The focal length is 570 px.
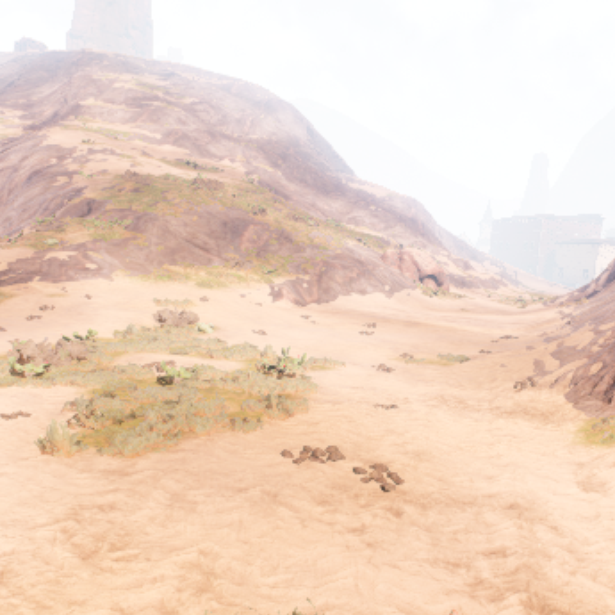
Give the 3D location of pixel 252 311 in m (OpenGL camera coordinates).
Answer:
(-1.98, -0.22, -22.61)

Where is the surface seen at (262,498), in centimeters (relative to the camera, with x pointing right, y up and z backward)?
(-46, -212, -631)

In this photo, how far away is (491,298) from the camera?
144ft

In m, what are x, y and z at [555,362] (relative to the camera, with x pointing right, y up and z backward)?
(5.58, -1.25, -12.06)

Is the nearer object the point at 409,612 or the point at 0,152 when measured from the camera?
the point at 409,612

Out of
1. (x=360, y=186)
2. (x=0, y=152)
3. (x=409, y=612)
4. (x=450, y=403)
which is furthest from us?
(x=360, y=186)

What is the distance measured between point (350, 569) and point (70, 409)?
240 inches

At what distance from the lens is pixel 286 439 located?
8.32 meters

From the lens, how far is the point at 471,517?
587 centimetres

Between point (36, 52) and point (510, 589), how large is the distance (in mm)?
93327

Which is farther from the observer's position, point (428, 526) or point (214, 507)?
point (214, 507)

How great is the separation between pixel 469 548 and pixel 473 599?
0.83m

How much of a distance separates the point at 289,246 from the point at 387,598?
2881 centimetres

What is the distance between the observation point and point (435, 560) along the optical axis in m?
4.98

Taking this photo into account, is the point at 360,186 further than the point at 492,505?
Yes

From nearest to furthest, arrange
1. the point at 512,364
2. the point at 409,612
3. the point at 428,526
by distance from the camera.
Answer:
the point at 409,612 → the point at 428,526 → the point at 512,364

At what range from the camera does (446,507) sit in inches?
240

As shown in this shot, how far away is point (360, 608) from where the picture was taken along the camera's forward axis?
430cm

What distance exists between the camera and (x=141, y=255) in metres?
26.5

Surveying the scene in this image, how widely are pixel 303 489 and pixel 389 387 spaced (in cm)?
564

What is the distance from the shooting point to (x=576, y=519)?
5.78m

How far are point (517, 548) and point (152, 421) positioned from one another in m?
5.56

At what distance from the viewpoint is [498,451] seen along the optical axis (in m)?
7.97
